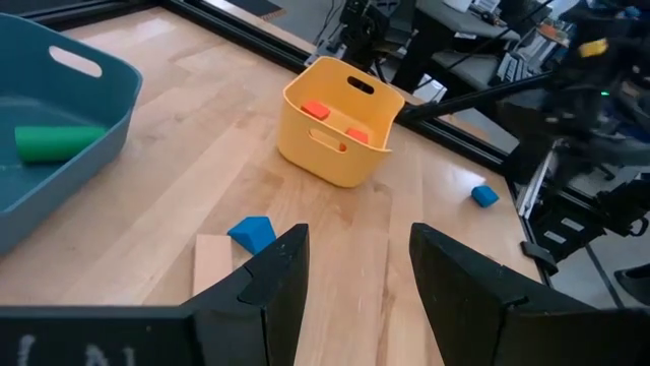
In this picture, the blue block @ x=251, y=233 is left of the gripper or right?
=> Confirmed: left.
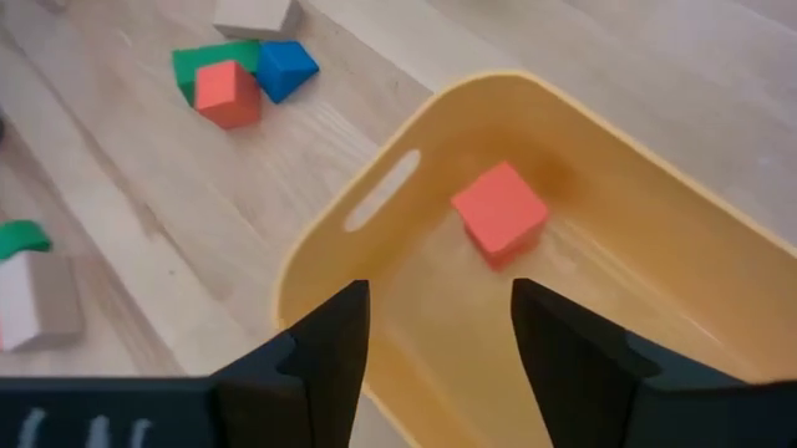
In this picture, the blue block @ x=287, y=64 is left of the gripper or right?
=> Confirmed: left.
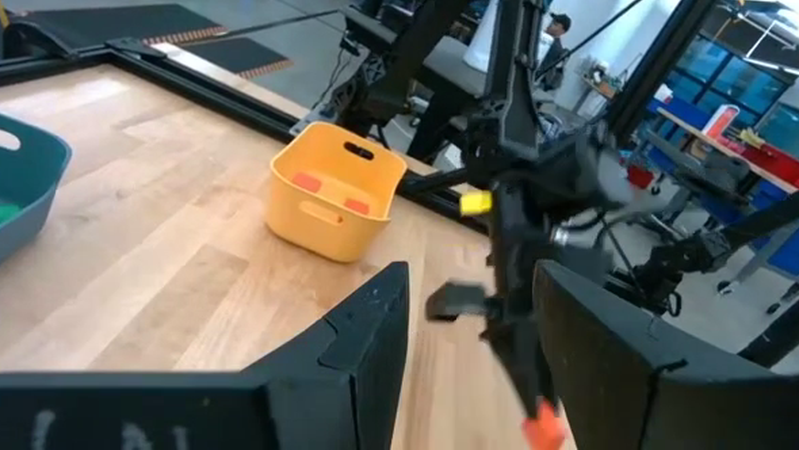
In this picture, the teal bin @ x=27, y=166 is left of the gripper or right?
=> Confirmed: left.
